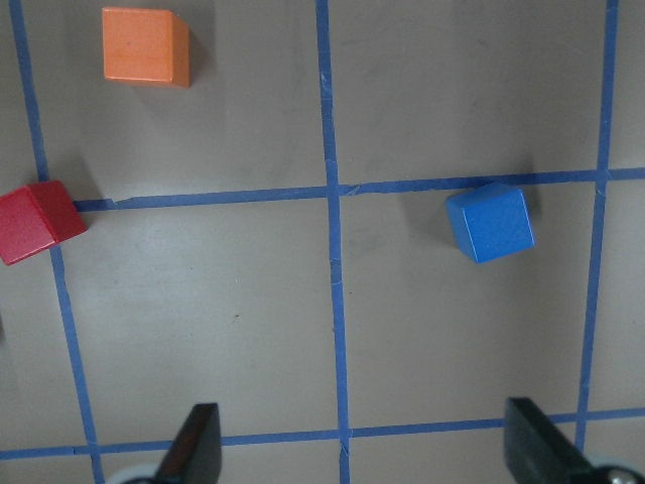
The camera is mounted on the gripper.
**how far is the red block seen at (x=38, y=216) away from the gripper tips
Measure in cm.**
31.1 cm

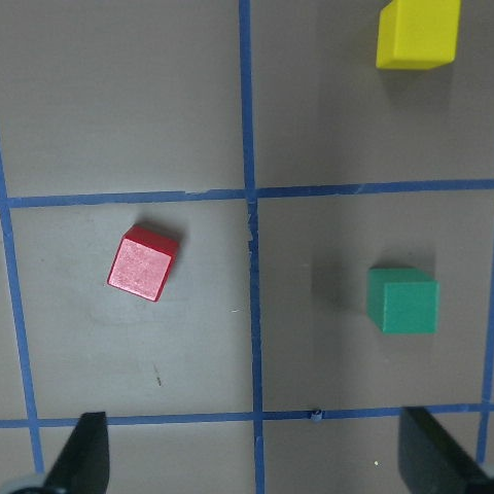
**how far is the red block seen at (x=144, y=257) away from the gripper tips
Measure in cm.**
27.5 cm

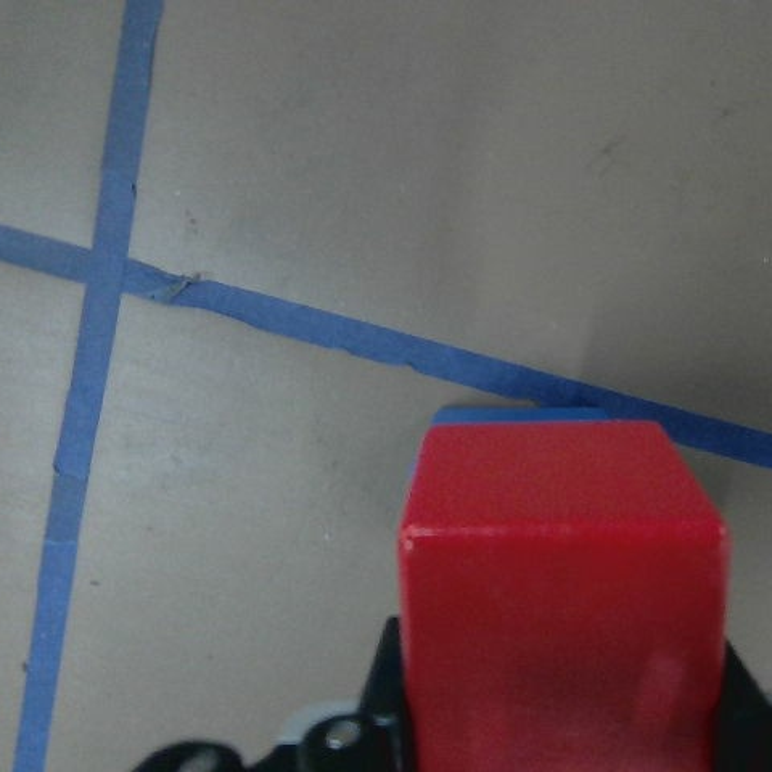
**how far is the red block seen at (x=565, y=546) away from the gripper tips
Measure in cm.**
5.1 cm

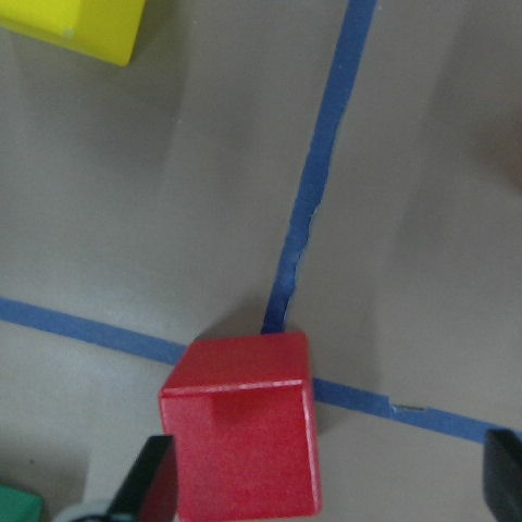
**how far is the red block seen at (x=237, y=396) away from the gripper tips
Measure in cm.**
3.2 cm

